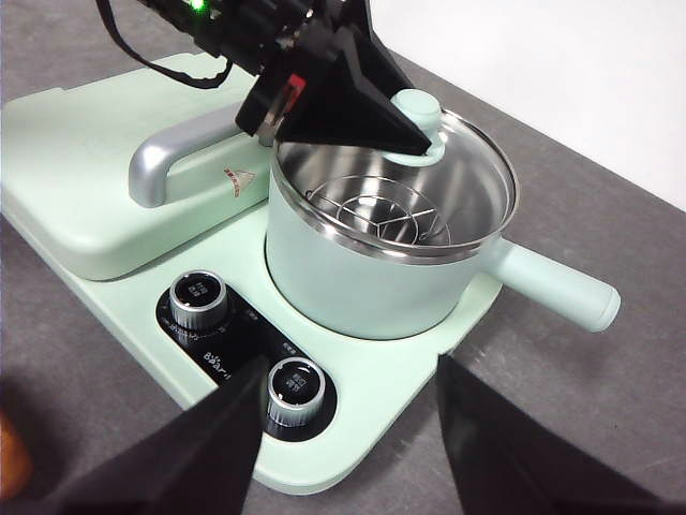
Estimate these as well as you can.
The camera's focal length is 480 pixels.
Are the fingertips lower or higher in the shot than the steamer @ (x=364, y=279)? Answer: Lower.
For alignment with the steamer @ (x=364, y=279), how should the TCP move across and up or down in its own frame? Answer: Right: 0.7 cm and down: 4.1 cm.
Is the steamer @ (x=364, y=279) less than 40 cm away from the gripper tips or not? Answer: Yes.
